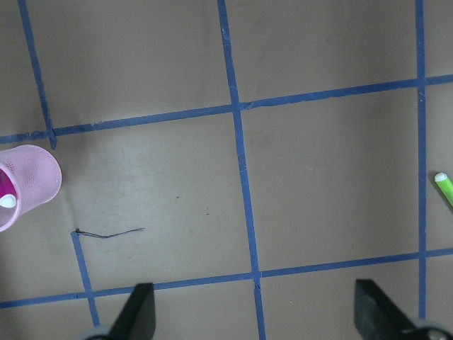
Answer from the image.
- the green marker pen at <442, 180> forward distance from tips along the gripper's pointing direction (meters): 0.274
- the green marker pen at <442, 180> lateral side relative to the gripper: right
